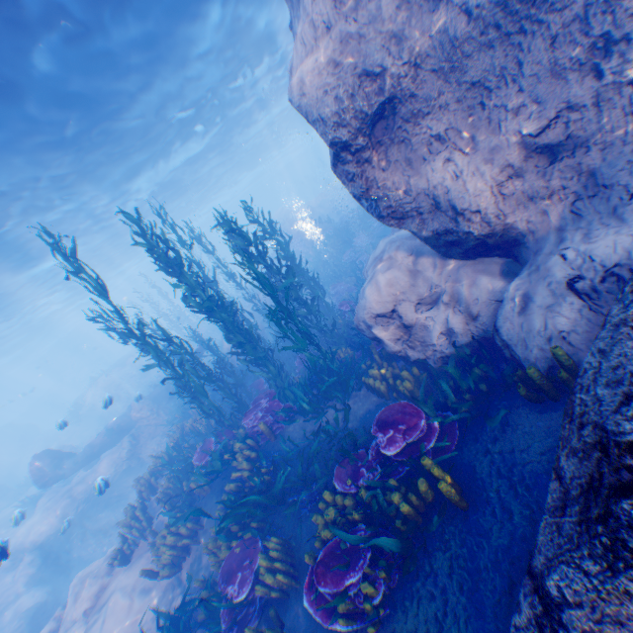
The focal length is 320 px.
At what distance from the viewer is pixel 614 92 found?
4.38 meters

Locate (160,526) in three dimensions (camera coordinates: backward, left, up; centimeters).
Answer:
(-1001, 493, -665)

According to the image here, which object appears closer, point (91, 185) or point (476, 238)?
point (476, 238)

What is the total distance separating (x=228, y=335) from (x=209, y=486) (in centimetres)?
444

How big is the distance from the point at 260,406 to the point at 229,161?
33.4 m

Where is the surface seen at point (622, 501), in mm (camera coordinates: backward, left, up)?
(-2338, -2261, -1370)

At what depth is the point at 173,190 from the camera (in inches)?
1157

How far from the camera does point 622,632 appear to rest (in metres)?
2.24

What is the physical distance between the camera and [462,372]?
645 cm

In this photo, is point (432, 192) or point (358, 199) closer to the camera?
point (432, 192)

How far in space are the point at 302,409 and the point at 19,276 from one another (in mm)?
24736

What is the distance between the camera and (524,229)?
5285 mm

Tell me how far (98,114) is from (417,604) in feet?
58.2

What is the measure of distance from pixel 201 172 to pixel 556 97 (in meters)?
31.6

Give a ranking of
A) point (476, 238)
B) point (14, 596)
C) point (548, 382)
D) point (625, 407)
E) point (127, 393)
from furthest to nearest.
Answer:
point (127, 393) → point (14, 596) → point (476, 238) → point (548, 382) → point (625, 407)

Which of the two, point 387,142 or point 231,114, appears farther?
point 231,114

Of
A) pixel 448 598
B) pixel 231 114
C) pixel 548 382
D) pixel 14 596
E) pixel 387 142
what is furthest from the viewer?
pixel 231 114

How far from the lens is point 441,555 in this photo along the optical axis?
4.18m

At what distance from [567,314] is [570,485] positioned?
98.5 inches

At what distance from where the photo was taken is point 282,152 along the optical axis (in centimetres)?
5541

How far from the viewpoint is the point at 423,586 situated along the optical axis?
13.4 ft

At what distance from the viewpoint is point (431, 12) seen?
521 cm

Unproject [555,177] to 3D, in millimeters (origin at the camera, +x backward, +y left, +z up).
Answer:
(-5016, -3785, 2202)
